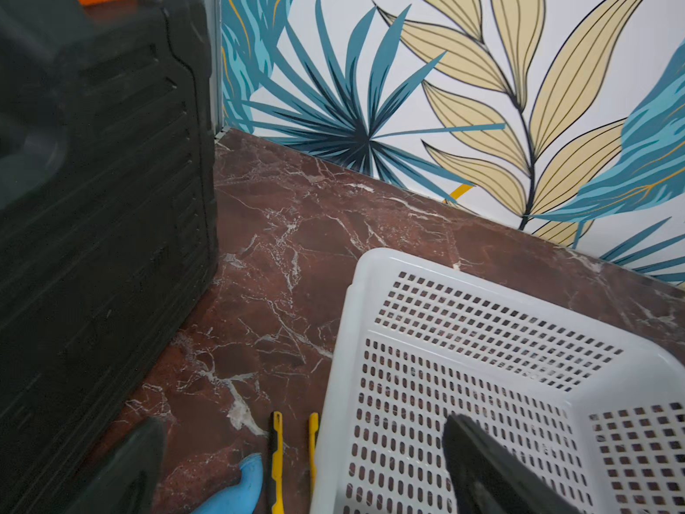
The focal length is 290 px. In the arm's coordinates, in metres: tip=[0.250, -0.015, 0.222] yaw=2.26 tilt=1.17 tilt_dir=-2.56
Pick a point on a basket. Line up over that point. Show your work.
Basket: pixel (590, 403)
Where the gripper would land: (247, 484)
Offset right in the image ~ 0.386 m
Offset up in the image ~ 0.074 m
Image right, in the arm's axes = (cos(yaw), sin(yaw)) = (cos(2.26), sin(2.26)) = (-0.636, 0.772)
Image up, in the arm's axes = (-sin(yaw), cos(yaw)) = (-0.772, -0.636)
Move = offset right * image right + offset up * image up = 0.386 * (-0.636, 0.772) + 0.074 * (-0.772, -0.636) = (-0.303, 0.251) m
Target = tip + move = (0.250, -0.015) + (-0.303, 0.251) = (-0.053, 0.236) m
Length of the move = sqrt((-0.303)**2 + 0.251**2) = 0.393 m
Already lined up (within 0.02 m)? 0.393 >= 0.02, so no
